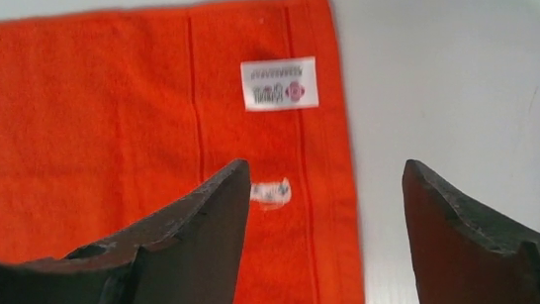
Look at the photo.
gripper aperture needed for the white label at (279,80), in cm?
3.1
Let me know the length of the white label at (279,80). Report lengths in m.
0.049
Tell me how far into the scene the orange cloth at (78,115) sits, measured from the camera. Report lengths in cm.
31.7
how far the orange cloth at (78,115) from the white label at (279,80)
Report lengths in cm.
16.2
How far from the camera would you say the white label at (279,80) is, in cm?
27.7
